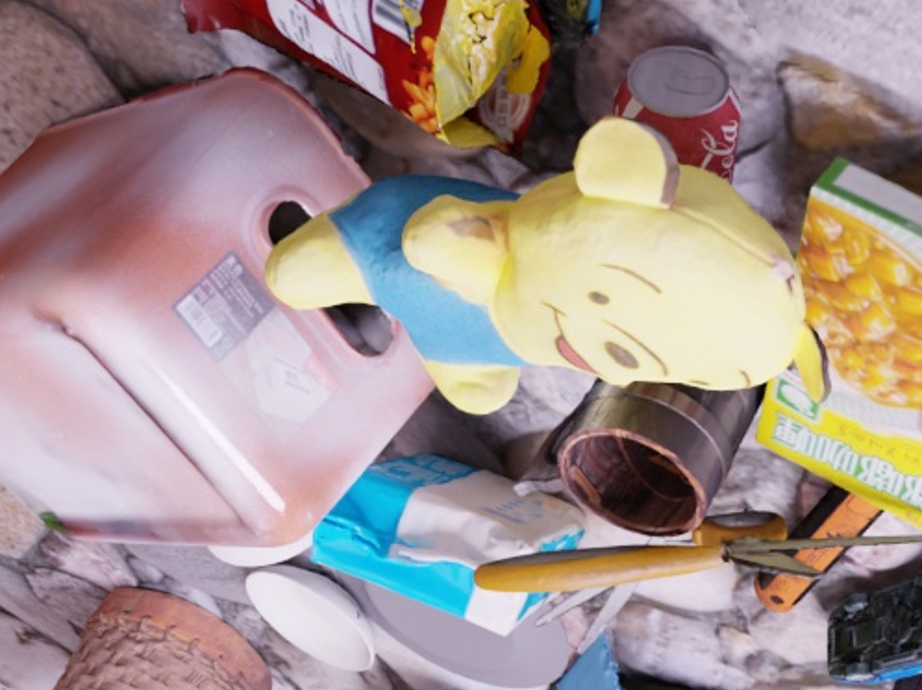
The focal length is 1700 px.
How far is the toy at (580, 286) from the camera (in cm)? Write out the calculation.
Edges: (265, 279), (794, 257)
Actual span: about 22.0 cm
Span in pixels = sqrt((794 - 265)^2 + (279 - 257)^2) = 529 px
Depth = focal length * actual span / span in pixels = 1700 * 22.0 / 529 = 70.7 cm
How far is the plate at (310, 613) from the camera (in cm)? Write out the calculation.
Edges: (254, 571), (375, 662)
Actual span: about 10.6 cm
Span in pixels = sqrt((375 - 254)^2 + (662 - 571)^2) = 151 px
Depth = focal length * actual span / span in pixels = 1700 * 10.6 / 151 = 119.3 cm
